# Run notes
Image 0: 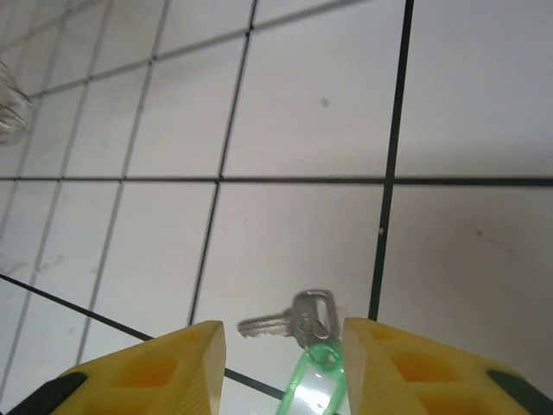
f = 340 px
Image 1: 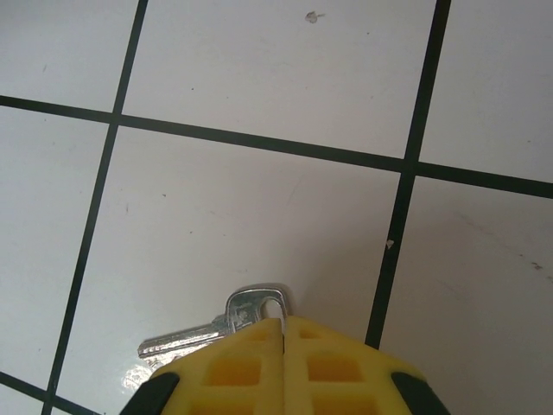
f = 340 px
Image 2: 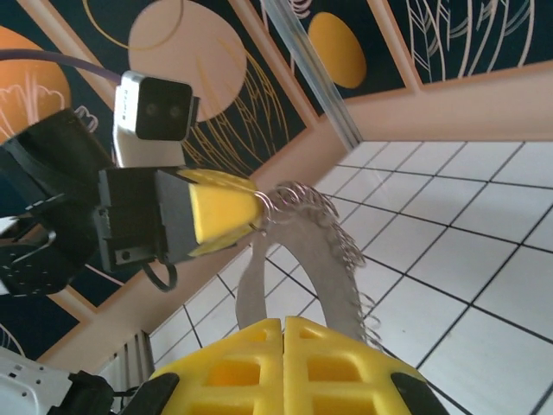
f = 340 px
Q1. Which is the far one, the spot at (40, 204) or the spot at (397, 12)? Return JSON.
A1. {"answer": "spot at (397, 12)"}

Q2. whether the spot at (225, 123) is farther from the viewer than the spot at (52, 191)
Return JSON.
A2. {"answer": true}

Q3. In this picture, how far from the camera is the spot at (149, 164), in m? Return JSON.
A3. {"answer_m": 0.24}

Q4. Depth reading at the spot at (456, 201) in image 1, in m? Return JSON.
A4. {"answer_m": 0.09}

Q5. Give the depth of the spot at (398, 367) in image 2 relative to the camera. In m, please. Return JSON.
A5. {"answer_m": 0.06}

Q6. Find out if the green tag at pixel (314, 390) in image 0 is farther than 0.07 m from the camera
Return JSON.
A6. {"answer": true}

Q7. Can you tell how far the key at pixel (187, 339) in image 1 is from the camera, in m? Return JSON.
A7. {"answer_m": 0.11}

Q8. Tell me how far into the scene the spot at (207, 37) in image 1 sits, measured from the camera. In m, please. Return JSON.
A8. {"answer_m": 0.11}

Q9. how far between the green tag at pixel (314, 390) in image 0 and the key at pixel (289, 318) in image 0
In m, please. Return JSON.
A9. {"answer_m": 0.03}

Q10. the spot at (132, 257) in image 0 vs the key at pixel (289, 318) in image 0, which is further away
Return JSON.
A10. {"answer": "spot at (132, 257) in image 0"}

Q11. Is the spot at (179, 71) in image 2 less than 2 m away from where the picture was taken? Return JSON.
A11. {"answer": true}

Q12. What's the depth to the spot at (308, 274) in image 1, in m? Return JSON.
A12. {"answer_m": 0.10}

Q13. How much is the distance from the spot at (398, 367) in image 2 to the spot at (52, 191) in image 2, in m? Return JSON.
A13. {"answer_m": 0.29}

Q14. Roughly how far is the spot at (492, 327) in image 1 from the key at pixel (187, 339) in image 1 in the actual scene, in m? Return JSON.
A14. {"answer_m": 0.09}

